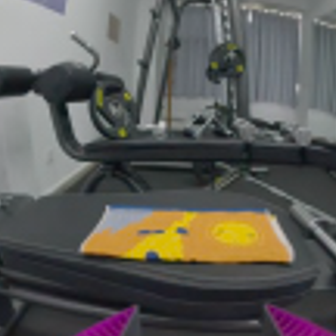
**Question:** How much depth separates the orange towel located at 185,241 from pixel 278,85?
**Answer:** approx. 163.0 inches

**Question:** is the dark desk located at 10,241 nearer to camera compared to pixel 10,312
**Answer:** yep

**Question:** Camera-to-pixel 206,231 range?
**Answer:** approx. 19.8 inches

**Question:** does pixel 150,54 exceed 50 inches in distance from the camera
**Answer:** yep

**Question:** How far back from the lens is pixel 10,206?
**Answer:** approx. 25.9 inches

